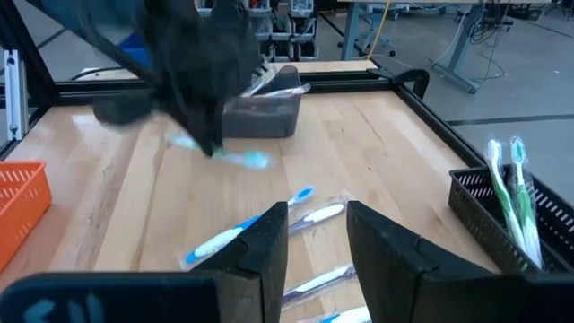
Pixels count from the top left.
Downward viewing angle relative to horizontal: 40 deg
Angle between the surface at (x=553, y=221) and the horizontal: 77 deg
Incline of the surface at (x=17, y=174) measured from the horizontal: 72 deg
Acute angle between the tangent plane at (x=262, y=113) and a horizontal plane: 89 deg
